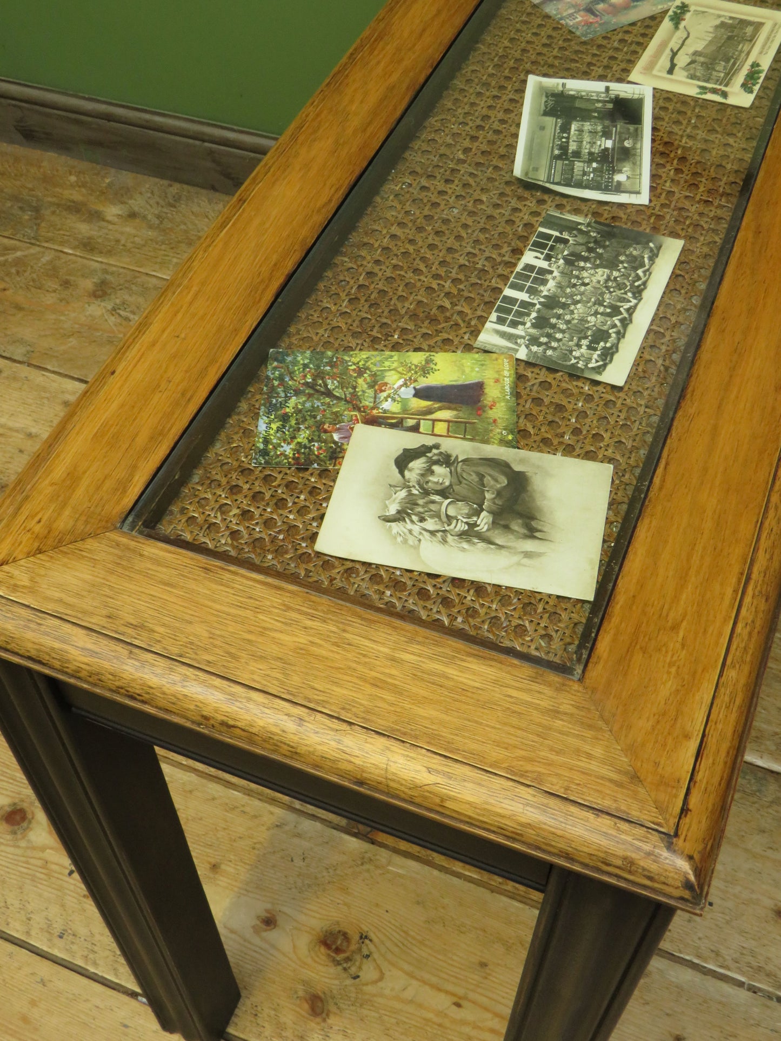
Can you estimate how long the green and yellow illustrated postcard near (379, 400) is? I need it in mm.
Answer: 135 mm, roughly.
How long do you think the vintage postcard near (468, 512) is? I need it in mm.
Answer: 134 mm or so.
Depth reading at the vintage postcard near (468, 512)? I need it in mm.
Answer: About 718 mm.
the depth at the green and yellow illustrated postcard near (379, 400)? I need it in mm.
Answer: 775 mm, roughly.
